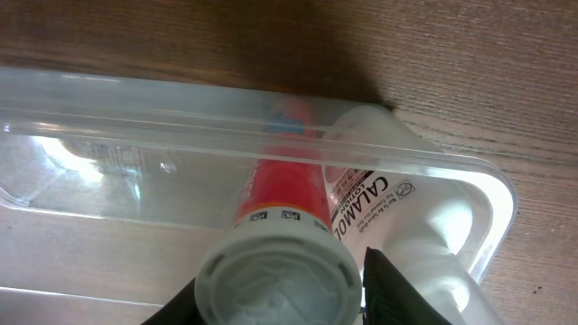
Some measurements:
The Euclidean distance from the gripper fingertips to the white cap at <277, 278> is 1.5 inches.
